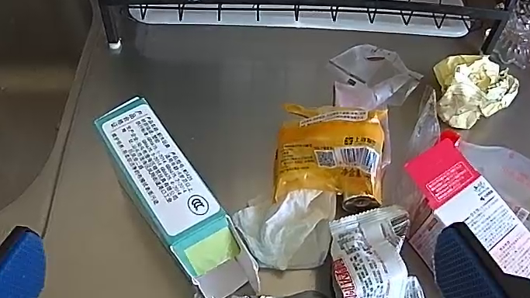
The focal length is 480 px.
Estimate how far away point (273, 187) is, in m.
0.38
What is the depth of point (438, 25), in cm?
47.6
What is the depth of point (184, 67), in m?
0.47
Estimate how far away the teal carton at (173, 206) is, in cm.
30.4
